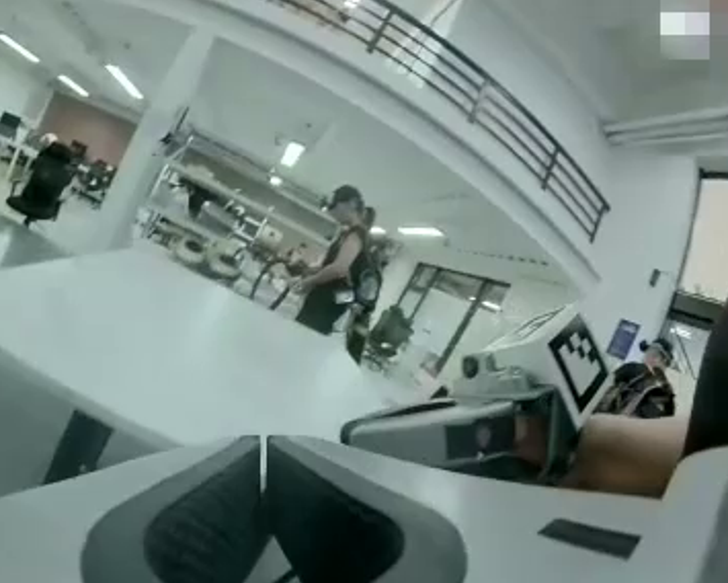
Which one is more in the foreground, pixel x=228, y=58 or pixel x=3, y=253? Pixel x=3, y=253
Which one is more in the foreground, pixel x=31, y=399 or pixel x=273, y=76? Pixel x=31, y=399
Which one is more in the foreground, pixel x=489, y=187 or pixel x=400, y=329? Pixel x=489, y=187
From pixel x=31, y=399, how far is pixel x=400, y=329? 5.68 meters
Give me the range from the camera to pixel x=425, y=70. 2.98 meters
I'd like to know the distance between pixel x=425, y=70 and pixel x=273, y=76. 1.58 meters
